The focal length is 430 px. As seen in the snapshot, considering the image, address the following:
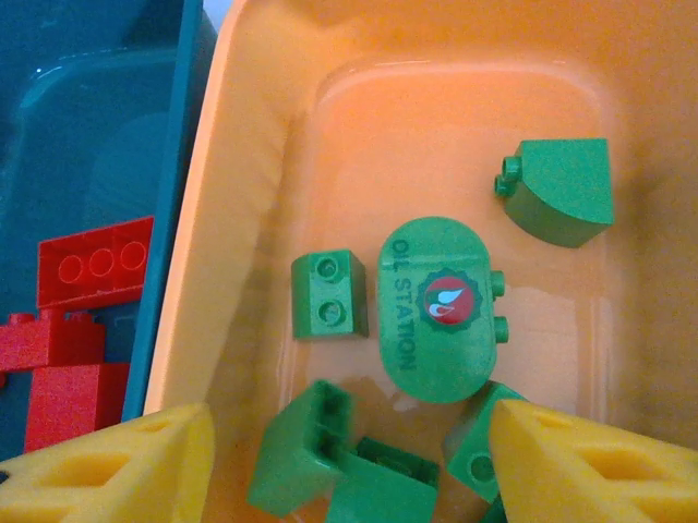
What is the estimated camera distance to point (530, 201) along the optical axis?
0.15m

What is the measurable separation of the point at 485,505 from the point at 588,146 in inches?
5.27

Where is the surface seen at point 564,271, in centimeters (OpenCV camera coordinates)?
(8.8, 0.4, 17.0)

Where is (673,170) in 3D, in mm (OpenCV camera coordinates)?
(110, -31, 141)

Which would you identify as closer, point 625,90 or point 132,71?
point 625,90

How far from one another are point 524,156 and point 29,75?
264 millimetres

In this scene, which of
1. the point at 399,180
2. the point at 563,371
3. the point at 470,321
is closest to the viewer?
the point at 470,321

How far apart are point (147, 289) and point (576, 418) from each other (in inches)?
4.70

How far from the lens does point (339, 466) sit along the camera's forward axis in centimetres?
13.9

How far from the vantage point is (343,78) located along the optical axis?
0.20 m

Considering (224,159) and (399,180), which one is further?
(399,180)

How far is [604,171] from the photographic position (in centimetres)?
14.7

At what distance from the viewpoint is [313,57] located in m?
0.19

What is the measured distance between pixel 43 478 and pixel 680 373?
16.1 cm

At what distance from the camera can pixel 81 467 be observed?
0.07m

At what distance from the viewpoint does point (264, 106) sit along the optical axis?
6.78 inches

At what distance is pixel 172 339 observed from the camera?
0.422 feet

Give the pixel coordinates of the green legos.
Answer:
(436, 311)
